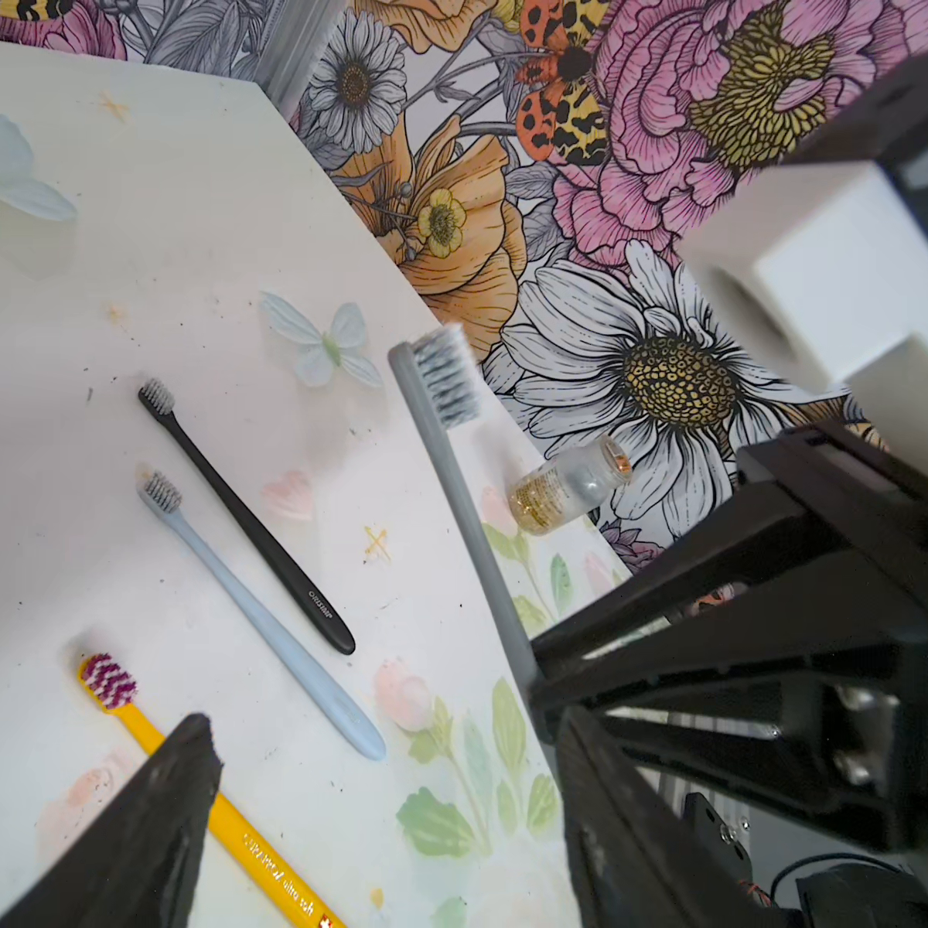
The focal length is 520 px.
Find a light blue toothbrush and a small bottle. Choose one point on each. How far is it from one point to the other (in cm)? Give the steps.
Light blue toothbrush: pixel (156, 491), depth ≈ 27.1 cm
Small bottle: pixel (579, 478), depth ≈ 42.3 cm
Gap in the image plane ≈ 27.5 cm
Depth gap = 42.3 - 27.1 = 15.2 cm
Straight-line distance = √(gap in the image plane² + depth gap²) = √(27.5² + 15.2²) = 31.4 cm
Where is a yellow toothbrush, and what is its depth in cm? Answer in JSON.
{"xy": [105, 678], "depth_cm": 21.2}
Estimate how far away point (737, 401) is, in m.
0.50
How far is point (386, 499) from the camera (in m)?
0.38
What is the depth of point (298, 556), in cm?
31.4
